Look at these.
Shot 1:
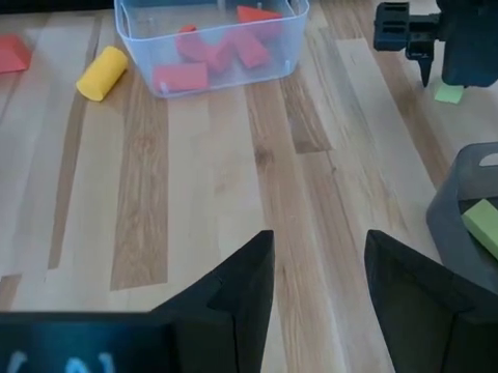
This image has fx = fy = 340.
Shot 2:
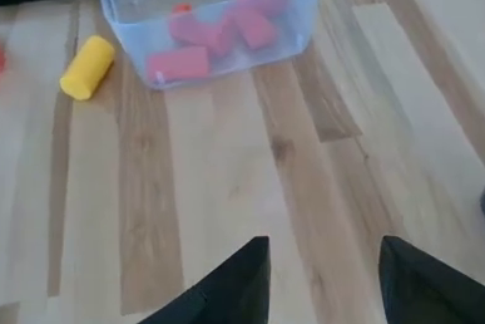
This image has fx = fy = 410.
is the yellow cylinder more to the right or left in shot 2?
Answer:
left
